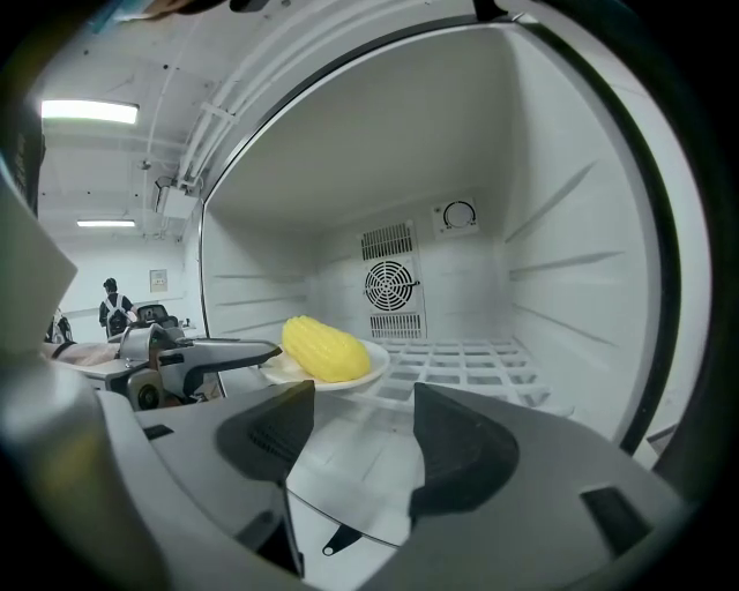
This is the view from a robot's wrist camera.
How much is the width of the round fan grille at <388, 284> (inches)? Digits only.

3.2

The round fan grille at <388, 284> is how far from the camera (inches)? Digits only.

11.2

